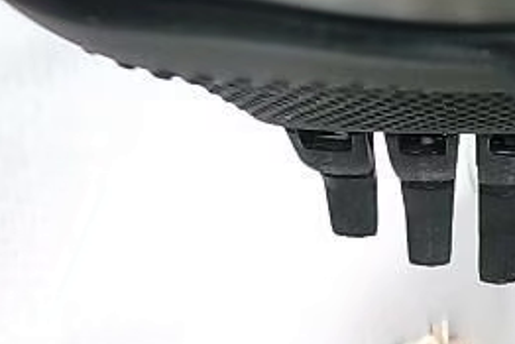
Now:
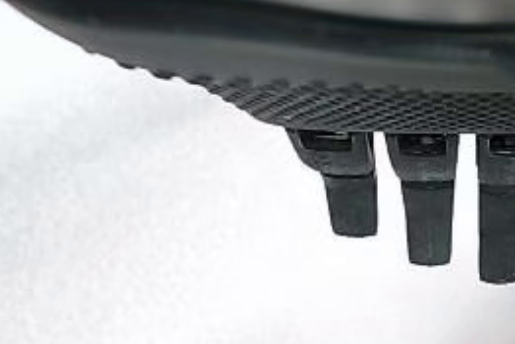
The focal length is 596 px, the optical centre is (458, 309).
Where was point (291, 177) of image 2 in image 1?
[164, 143]
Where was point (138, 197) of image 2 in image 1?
out of view
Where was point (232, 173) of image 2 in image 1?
[90, 139]
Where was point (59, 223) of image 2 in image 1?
out of view
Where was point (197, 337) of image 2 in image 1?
[61, 320]
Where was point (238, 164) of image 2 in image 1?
[96, 128]
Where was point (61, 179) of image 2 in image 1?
out of view
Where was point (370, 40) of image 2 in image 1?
on the gripper
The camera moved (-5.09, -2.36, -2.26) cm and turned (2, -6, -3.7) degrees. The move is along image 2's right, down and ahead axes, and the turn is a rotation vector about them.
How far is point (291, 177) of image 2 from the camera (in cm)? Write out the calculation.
Match in image 1: (164, 143)
Lens distortion: small
With the camera's turn undone = (164, 143) rotated by (-2, 6, 3.7) degrees = (250, 156)
Parallax in x = 250 - 291 = -41 px
Pixels from centre = 250 - 458 = -208 px
Depth = (focal length * move right - pixels from centre * move ahead) / parallax = (596 * (-5.09) - (-208) * (-2.26)) / (-41) = (-3033.64 - 470.08) / (-41) = -3503.72 / (-41) = 85.5 cm
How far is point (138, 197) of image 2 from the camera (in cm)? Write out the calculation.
Match in image 1: out of view, so can't triangulate
Estimated depth ≈ 66.3 cm
